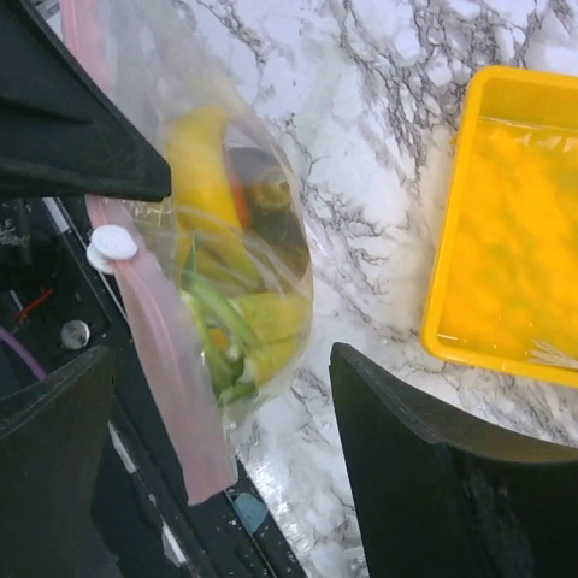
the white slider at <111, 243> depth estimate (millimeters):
158
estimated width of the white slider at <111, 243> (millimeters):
17
